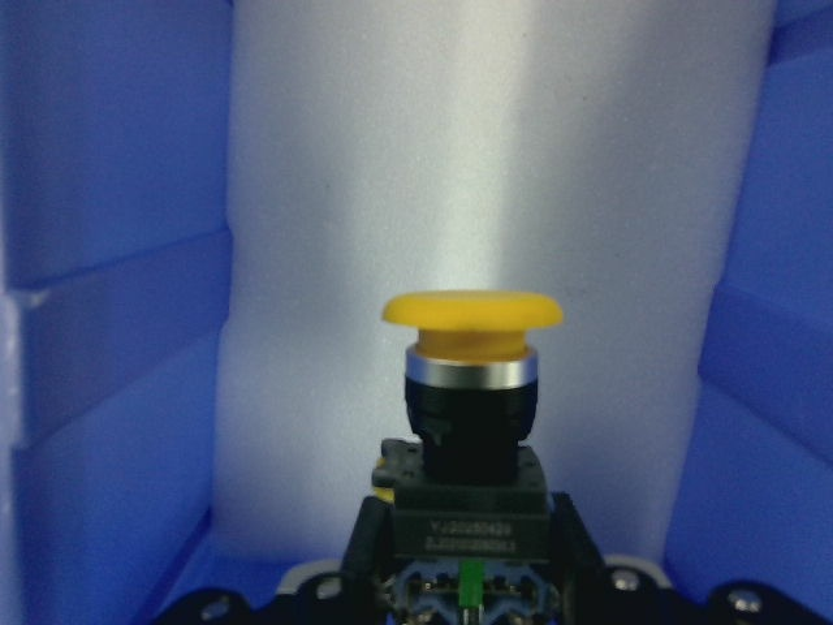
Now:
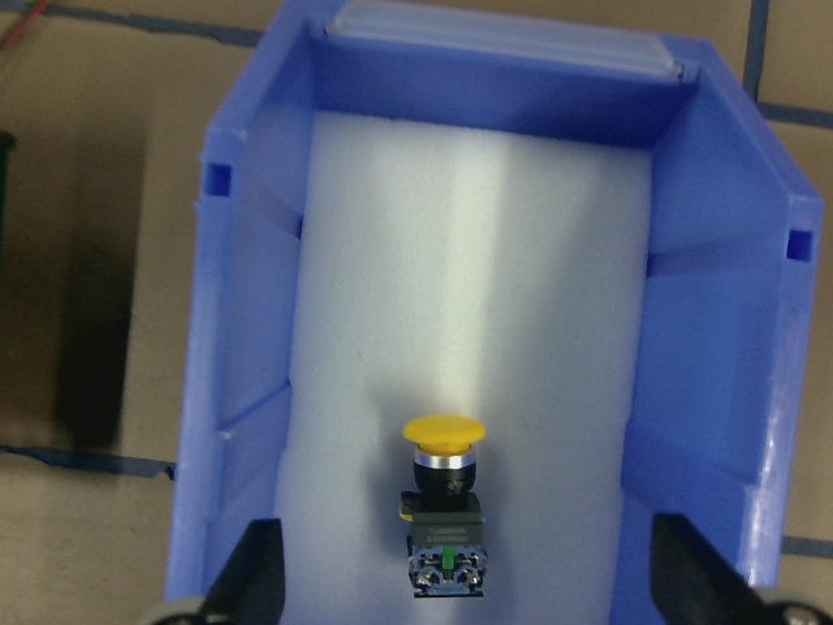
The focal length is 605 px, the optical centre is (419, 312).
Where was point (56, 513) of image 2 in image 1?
out of view
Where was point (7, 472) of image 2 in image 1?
out of view
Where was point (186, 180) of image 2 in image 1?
out of view
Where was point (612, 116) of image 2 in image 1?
out of view
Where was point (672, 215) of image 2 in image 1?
out of view
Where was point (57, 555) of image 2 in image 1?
out of view
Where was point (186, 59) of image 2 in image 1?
out of view
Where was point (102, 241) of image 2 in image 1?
out of view
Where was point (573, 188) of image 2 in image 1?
out of view
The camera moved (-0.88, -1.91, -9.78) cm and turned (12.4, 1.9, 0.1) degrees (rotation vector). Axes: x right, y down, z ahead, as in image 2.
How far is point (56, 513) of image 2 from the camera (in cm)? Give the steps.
In image 1: out of view, so can't triangulate
Depth by eye ≈ 33.1 cm
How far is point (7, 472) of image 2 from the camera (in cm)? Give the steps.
In image 1: out of view, so can't triangulate
Depth by eye ≈ 33.0 cm
